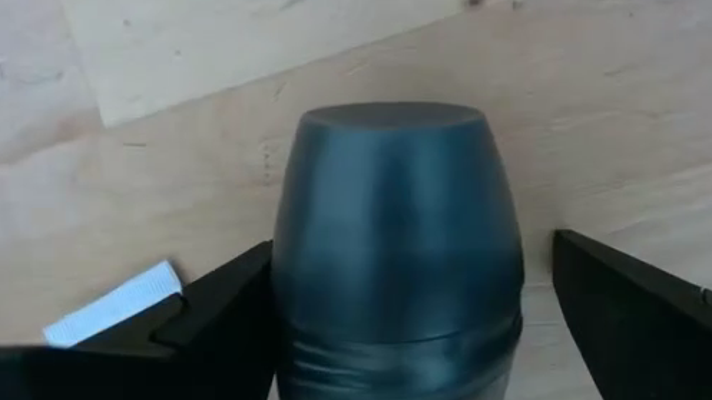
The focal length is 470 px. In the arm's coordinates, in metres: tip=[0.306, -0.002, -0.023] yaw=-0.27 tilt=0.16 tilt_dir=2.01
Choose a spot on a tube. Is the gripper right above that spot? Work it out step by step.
Tube: pixel (397, 241)
Spot straight below the gripper: (422, 247)
Error right in the image ≈ -0.003 m
Error up in the image ≈ 0.015 m
Image right, in the arm's axes = (cos(yaw), sin(yaw)) = (cos(-0.27), sin(-0.27)) = (0.964, -0.267)
Image up, in the arm's axes = (-sin(yaw), cos(yaw)) = (0.267, 0.964)
Move = error right × image right + error up × image up = -0.003 × (0.964, -0.267) + 0.015 × (0.267, 0.964) = (0.001, 0.015) m
Goal = tip + move = (0.306, -0.002) + (0.001, 0.015) = (0.307, 0.013) m
Distance to move = √(0.001² + 0.015²) = 0.015 m
Lined up (within 0.02 m)? 0.015 < 0.02, so yes
